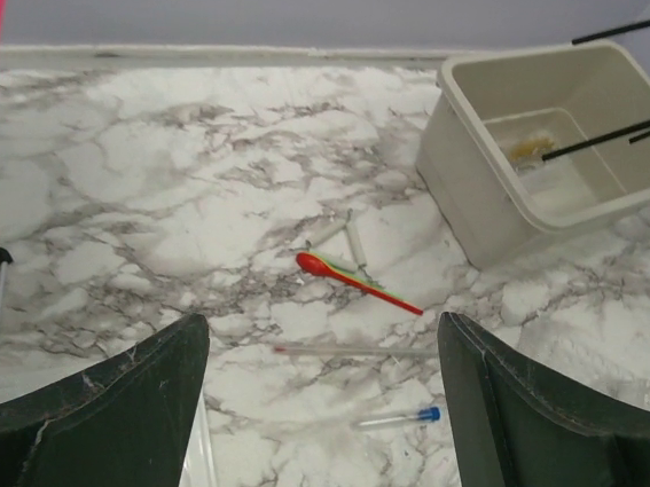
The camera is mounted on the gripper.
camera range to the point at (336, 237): 54.8 cm
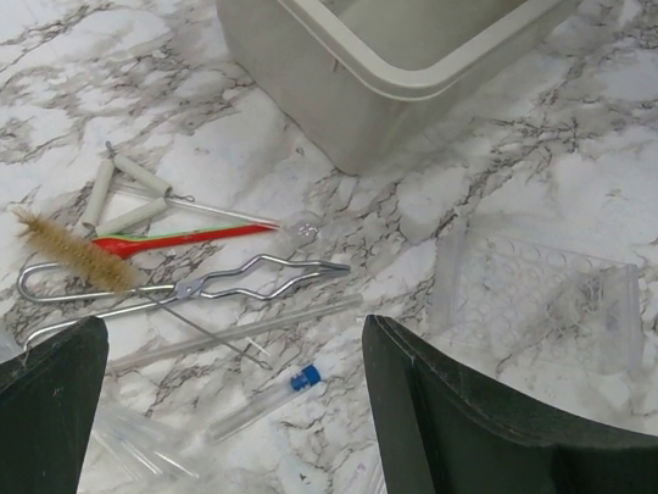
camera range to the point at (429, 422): 9.7 cm
